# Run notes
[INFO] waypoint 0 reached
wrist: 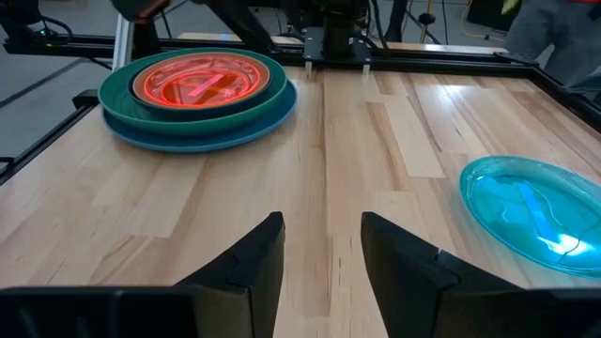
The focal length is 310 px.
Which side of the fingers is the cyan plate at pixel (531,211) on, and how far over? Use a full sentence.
I need to move sideways to line up with the cyan plate at pixel (531,211), and the move is 222 mm right.
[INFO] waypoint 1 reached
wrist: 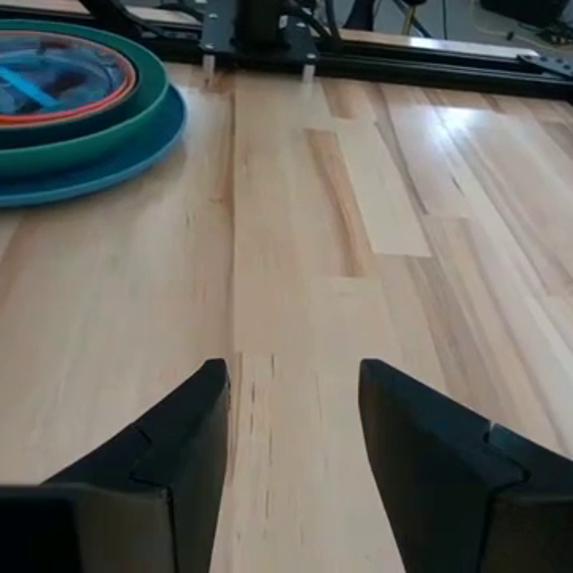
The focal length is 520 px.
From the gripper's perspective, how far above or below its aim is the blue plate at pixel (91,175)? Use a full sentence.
On the wrist cam picture, the blue plate at pixel (91,175) is away from where the fingers aim, vertically, by 5 mm up.
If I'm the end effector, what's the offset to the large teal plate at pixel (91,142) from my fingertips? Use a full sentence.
I can touch the large teal plate at pixel (91,142) with my fingertips by moving 118 mm left, 26 mm up and 258 mm forward.
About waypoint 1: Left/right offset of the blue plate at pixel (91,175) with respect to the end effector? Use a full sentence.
Measured sideways from the fingers, the position of the blue plate at pixel (91,175) is 121 mm left.
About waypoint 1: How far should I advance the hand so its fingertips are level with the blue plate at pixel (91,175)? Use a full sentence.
For the fingertips to be even with the blue plate at pixel (91,175), the arm must advance 257 mm.
